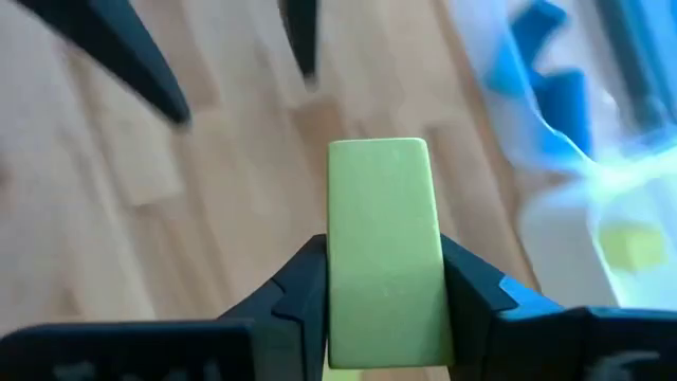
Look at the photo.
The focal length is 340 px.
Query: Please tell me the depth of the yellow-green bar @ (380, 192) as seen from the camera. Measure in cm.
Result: Maybe 9.3 centimetres.
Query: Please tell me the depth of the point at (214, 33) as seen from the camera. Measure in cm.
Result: Maybe 24.6 centimetres.
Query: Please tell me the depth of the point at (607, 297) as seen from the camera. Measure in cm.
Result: Maybe 28.1 centimetres.
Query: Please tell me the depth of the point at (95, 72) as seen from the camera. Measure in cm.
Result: Maybe 23.4 centimetres.
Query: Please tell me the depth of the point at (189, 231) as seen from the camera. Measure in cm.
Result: Maybe 23.9 centimetres.
